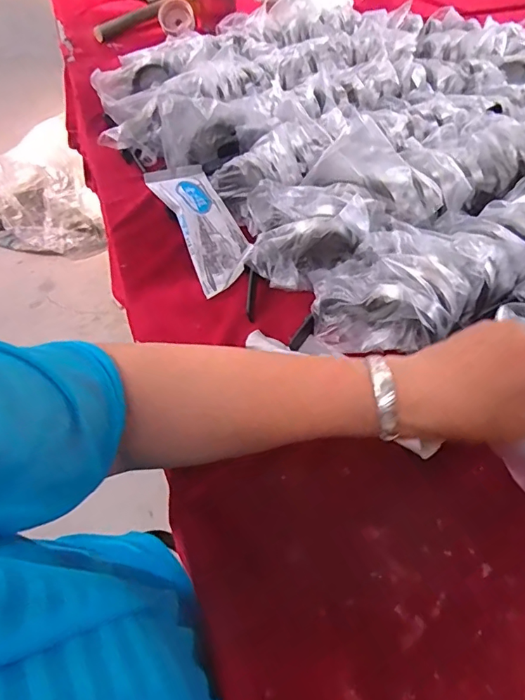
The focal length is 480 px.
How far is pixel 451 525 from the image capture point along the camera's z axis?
0.366 metres

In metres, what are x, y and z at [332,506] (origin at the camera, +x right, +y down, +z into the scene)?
(0.052, 0.116, 0.373)

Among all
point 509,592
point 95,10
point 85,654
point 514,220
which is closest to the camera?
point 85,654

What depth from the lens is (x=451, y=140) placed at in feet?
1.881

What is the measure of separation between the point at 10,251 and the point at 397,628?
1734 mm

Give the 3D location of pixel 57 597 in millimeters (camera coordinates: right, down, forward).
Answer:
(-86, 103, 211)

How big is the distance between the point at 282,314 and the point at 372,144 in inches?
8.69

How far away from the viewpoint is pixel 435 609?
0.332 m

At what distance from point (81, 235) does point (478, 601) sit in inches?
62.78

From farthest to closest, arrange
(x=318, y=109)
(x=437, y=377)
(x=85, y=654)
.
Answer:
(x=318, y=109) → (x=437, y=377) → (x=85, y=654)

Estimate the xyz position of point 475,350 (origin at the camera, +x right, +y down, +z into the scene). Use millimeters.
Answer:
(127, -1, 287)

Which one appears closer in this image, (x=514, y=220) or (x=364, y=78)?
(x=514, y=220)

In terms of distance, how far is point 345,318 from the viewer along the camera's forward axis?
0.437 metres

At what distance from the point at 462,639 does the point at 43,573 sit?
0.864 ft

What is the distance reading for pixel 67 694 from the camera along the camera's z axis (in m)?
0.196

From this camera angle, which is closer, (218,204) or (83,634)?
(83,634)

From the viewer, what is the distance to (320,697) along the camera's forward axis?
30.6cm

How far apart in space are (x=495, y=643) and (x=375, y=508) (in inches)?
4.12

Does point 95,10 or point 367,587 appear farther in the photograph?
point 95,10

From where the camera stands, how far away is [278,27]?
80.3 cm

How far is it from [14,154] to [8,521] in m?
1.817

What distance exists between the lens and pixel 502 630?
0.327m

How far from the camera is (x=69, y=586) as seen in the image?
0.715ft
